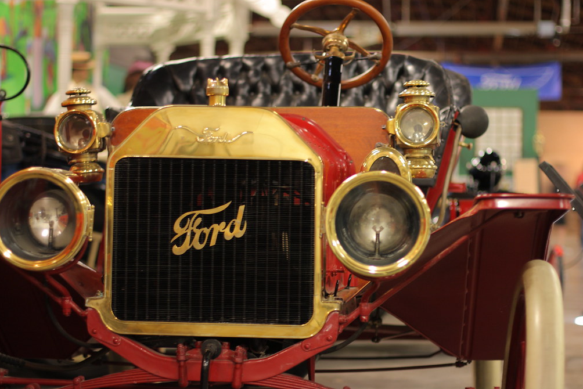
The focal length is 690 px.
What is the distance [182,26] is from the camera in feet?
34.1

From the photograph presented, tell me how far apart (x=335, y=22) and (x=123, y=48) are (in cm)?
452

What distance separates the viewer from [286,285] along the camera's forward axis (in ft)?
5.87

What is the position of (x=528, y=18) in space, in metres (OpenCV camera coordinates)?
(5.78, -4.30, 16.76)

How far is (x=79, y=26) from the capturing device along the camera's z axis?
8659 millimetres

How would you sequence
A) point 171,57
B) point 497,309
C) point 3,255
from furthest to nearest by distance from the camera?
point 171,57 > point 497,309 > point 3,255

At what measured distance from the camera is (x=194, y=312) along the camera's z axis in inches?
71.8

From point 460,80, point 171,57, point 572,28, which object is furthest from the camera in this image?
point 171,57

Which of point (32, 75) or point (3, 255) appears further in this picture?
point (32, 75)

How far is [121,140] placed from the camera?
6.86 feet

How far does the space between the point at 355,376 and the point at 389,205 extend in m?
2.03

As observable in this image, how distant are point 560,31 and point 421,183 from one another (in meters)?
11.5

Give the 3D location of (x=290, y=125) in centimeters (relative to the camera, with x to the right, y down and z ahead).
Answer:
(0, -18, 183)

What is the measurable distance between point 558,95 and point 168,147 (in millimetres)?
14000

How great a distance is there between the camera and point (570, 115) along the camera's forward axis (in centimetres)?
2320

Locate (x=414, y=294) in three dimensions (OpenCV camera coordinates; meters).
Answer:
(0.39, 0.32, 2.18)

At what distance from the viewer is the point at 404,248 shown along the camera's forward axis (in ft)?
5.50

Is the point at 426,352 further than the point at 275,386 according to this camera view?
Yes

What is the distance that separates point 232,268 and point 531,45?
64.7 feet

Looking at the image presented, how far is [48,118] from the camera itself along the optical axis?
466 centimetres

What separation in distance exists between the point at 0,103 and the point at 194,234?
4.88ft

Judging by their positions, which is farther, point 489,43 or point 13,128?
point 489,43

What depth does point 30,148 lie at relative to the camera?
3988 mm
